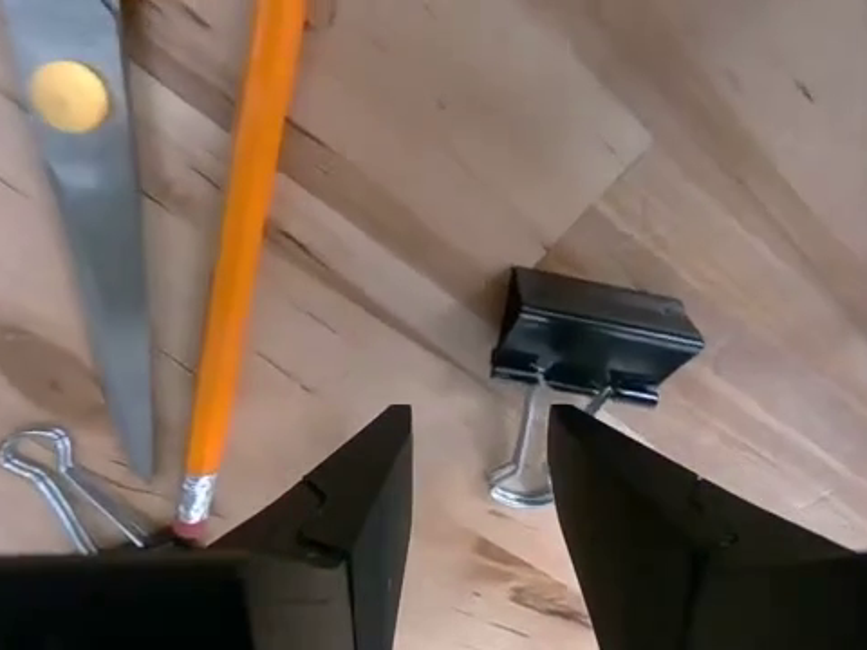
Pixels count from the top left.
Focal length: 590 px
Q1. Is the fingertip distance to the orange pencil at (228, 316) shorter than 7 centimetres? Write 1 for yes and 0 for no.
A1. 1

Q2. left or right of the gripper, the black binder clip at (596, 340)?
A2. right

